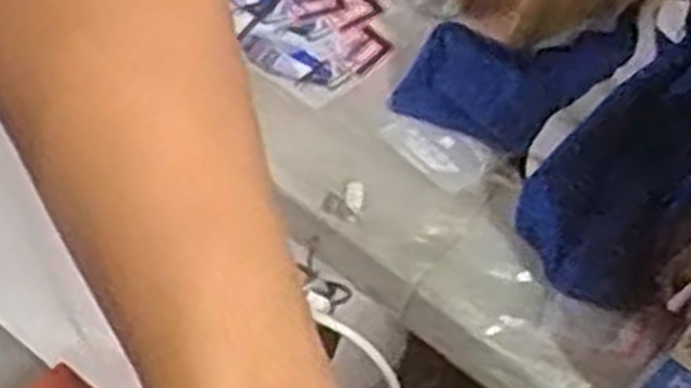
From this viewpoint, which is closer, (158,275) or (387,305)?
(158,275)

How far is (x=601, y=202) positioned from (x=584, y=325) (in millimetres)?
62

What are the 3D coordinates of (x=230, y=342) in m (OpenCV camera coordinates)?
(-0.032, 0.041, 0.307)

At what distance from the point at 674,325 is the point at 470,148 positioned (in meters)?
0.14

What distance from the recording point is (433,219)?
1.893 feet

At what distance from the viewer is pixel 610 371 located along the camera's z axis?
0.56 metres

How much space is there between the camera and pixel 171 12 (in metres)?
0.31

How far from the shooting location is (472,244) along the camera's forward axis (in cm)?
57.5

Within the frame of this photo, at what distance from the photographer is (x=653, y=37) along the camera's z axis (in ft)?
2.02

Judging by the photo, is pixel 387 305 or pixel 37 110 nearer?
pixel 37 110

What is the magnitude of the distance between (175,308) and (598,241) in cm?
30.7

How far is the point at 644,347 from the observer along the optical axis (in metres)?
0.55

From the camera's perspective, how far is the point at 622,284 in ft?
1.81

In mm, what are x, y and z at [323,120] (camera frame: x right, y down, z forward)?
(-13, -40, 598)

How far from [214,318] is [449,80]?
337mm

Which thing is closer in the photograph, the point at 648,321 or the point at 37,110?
the point at 37,110

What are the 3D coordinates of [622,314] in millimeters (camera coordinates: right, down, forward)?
(134, 57, 552)

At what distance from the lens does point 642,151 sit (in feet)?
1.86

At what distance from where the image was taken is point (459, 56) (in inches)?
24.27

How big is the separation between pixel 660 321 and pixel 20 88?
346 mm
